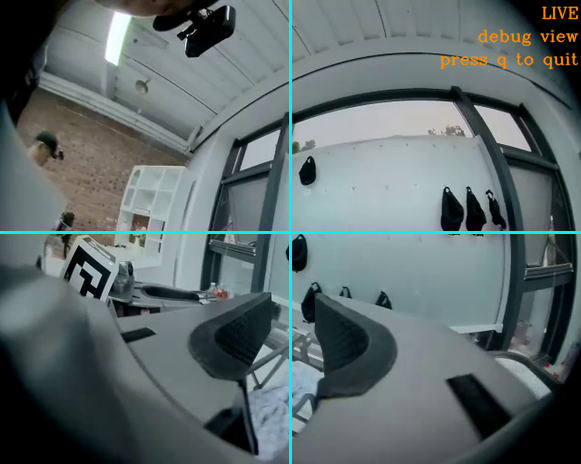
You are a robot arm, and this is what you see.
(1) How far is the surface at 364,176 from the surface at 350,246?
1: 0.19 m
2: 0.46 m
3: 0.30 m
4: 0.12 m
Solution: 2
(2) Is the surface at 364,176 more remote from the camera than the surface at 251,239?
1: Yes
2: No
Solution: 2
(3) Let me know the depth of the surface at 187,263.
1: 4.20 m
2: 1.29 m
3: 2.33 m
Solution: 2
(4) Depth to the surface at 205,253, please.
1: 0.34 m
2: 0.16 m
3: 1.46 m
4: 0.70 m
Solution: 3
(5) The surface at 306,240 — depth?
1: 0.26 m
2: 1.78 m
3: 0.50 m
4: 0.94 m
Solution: 4
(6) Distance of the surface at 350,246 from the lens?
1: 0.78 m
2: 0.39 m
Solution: 1
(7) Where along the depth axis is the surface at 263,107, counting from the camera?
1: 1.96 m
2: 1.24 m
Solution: 2
